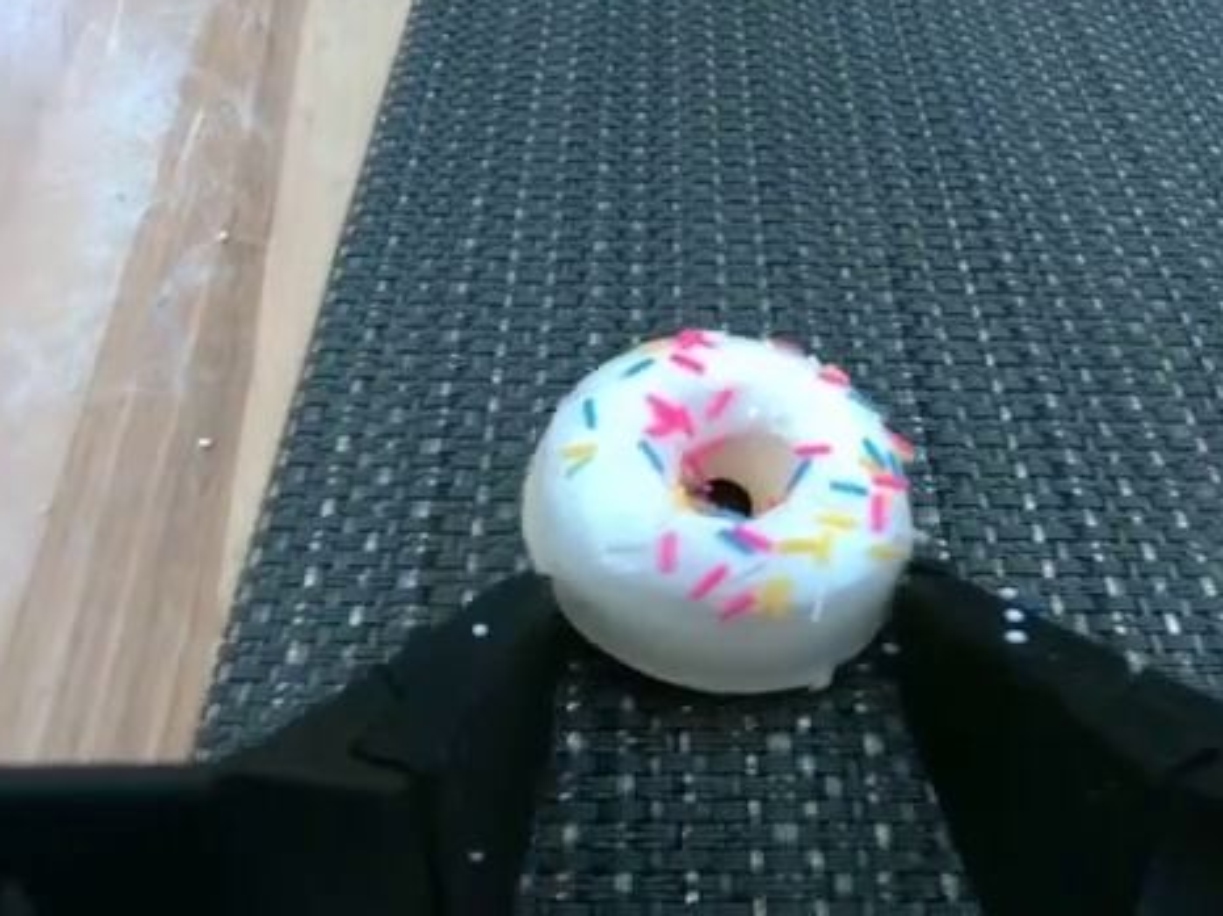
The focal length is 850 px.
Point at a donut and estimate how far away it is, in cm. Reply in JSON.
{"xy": [720, 523], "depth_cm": 9.6}
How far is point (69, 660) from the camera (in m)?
0.10
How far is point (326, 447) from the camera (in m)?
0.12
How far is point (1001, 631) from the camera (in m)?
0.08
